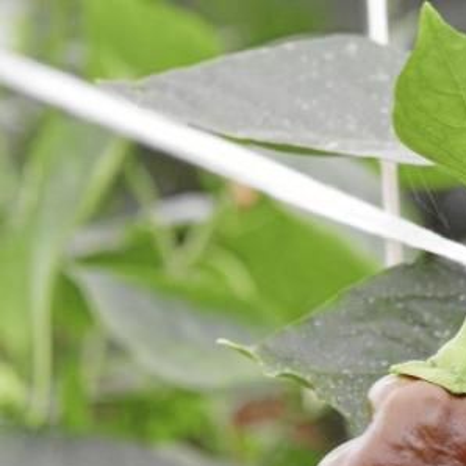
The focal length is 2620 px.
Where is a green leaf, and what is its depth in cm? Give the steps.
Location: (290, 94)
Edges: (114, 88), (390, 100)
Size in the image = √((390 - 114)² + (100 - 88)²) = 276 px
Physical size ≈ 7.5 cm
Distance from the camera = focal length · physical size / size in the image = 2620 · 7.5 / 276 = 71.2 cm
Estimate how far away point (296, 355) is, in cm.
69.8
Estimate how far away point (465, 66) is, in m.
0.604
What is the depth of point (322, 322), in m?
0.705
